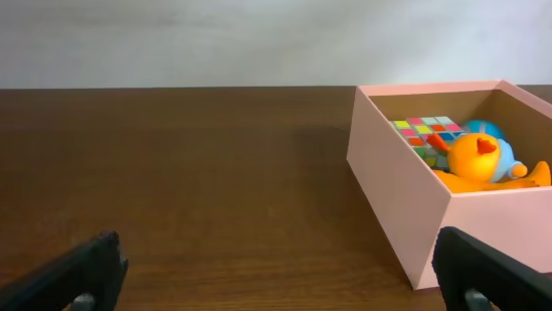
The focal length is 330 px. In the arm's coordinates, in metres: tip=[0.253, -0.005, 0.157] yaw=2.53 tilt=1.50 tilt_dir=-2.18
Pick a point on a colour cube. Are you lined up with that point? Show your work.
Colour cube: at (416, 128)
Spot straight below the gripper: below the image
Offset right in the image: about 0.159 m
Offset up in the image: about 0.266 m
Image right, in the arm's axes = (cos(yaw), sin(yaw)) = (cos(2.53), sin(2.53)) = (-0.819, 0.574)
Image up, in the arm's axes = (-sin(yaw), cos(yaw)) = (-0.574, -0.819)
Move = offset right * image right + offset up * image up = 0.159 * (-0.819, 0.574) + 0.266 * (-0.574, -0.819) = (-0.283, -0.127) m
Target = tip + move = (0.253, -0.005) + (-0.283, -0.127) = (-0.030, -0.132) m
Length of the move = sqrt((-0.283)^2 + (-0.127)^2) = 0.310 m
Lined up (within 0.02 m)? 0.310 >= 0.02, so no
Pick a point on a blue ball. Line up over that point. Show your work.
Blue ball: at (477, 124)
Spot straight below the gripper: below the image
Offset right in the image: about 0.234 m
Offset up in the image: about 0.275 m
Image right, in the arm's axes = (cos(yaw), sin(yaw)) = (cos(2.53), sin(2.53)) = (-0.819, 0.574)
Image up, in the arm's axes = (-sin(yaw), cos(yaw)) = (-0.574, -0.819)
Move = offset right * image right + offset up * image up = 0.234 * (-0.819, 0.574) + 0.275 * (-0.574, -0.819) = (-0.349, -0.091) m
Target = tip + move = (0.253, -0.005) + (-0.349, -0.091) = (-0.096, -0.096) m
Length of the move = sqrt((-0.349)^2 + (-0.091)^2) = 0.361 m
Lined up to begin with (within 0.02 m)? 0.361 >= 0.02, so no
